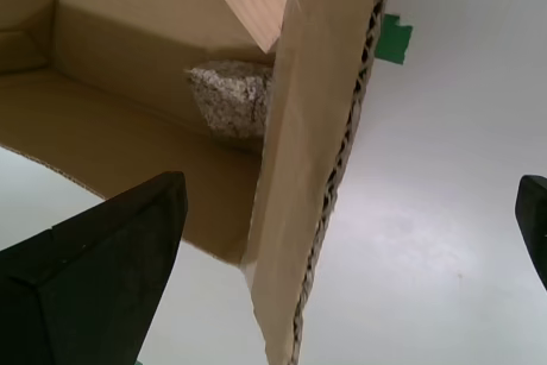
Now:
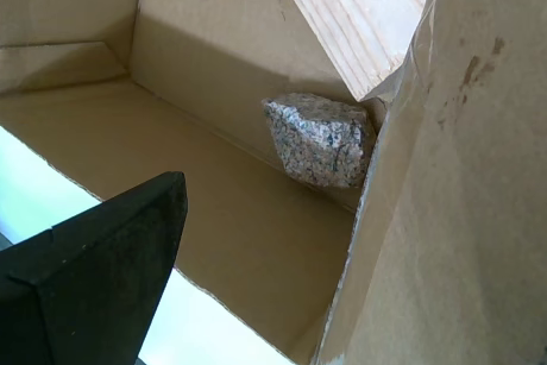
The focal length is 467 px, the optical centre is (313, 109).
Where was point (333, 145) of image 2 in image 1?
[249, 98]
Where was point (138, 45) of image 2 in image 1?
[59, 34]
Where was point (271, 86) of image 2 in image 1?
[192, 57]
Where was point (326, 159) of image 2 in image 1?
[244, 112]
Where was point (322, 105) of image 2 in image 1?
[238, 66]
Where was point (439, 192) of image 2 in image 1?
[309, 58]
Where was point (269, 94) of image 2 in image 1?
[190, 63]
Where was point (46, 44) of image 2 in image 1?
out of view
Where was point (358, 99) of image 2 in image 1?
[266, 51]
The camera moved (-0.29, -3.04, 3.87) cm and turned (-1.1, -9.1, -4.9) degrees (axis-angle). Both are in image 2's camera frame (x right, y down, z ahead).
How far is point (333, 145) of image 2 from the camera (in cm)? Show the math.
Same point in image 1: (249, 98)
Lens distortion: small
With the camera's turn undone = (249, 98) rotated by (1.1, 9.1, 4.9) degrees = (325, 87)
Parallax in y = 87 - 145 = -58 px
Pixels from centre = 87 - 109 = -22 px
Depth = (focal length * move down - pixels from centre * move ahead) / parallax = (467 * (-3.04) - (-22) * 3.87) / (-58) = (-1419.68 - (-85.14)) / (-58) = -1334.54 / (-58) = 23.0 cm
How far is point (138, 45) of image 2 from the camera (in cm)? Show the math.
Same point in image 1: (59, 34)
Lens distortion: small
With the camera's turn undone = (59, 34) rotated by (1.1, 9.1, 4.9) degrees = (154, 13)
Parallax in y = 13 - 45 = -32 px
Pixels from centre = 13 - 109 = -96 px
Depth = (focal length * move down - pixels from centre * move ahead) / parallax = (467 * (-3.04) - (-96) * 3.87) / (-32) = (-1419.68 - (-371.52)) / (-32) = -1048.16 / (-32) = 32.8 cm
